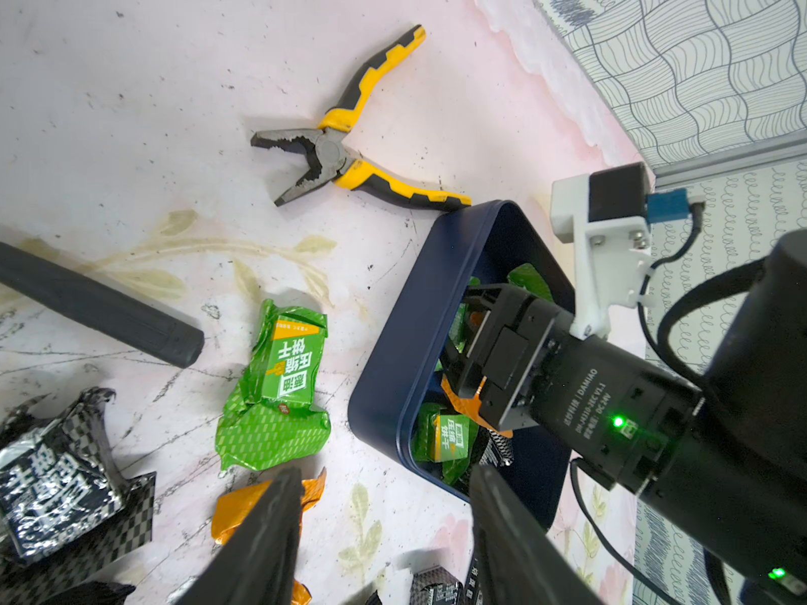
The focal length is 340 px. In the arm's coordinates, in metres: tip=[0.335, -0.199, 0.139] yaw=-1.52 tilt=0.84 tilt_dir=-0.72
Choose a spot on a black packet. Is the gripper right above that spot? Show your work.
Black packet: at (58, 488)
Going straight down, the gripper lands at: (267, 415)
Offset right in the picture: about -0.077 m
Offset up in the picture: about -0.014 m
Picture right, in the arm's axes = (cos(yaw), sin(yaw)) = (cos(-1.52), sin(-1.52)) = (0.051, -0.999)
Picture up, in the arm's axes = (-sin(yaw), cos(yaw)) = (0.999, 0.051)
Move = offset right * picture right + offset up * picture up = -0.077 * (0.051, -0.999) + (-0.014) * (0.999, 0.051) = (-0.018, 0.076) m
Target = tip + move = (0.335, -0.199) + (-0.018, 0.076) = (0.317, -0.123) m
Length of the move = sqrt((-0.018)^2 + 0.076^2) = 0.078 m
Lined up (within 0.02 m)? 0.078 >= 0.02, so no
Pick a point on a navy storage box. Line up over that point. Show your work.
Navy storage box: at (482, 240)
Going straight down, the gripper lands at: (267, 415)
Offset right in the picture: about 0.122 m
Offset up in the picture: about 0.095 m
Picture right, in the arm's axes = (cos(yaw), sin(yaw)) = (cos(-1.52), sin(-1.52)) = (0.051, -0.999)
Picture up, in the arm's axes = (-sin(yaw), cos(yaw)) = (0.999, 0.051)
Move = offset right * picture right + offset up * picture up = 0.122 * (0.051, -0.999) + 0.095 * (0.999, 0.051) = (0.101, -0.117) m
Target = tip + move = (0.335, -0.199) + (0.101, -0.117) = (0.436, -0.316) m
Length of the move = sqrt(0.101^2 + (-0.117)^2) = 0.155 m
Lined up already (within 0.02 m)? 0.155 >= 0.02, so no
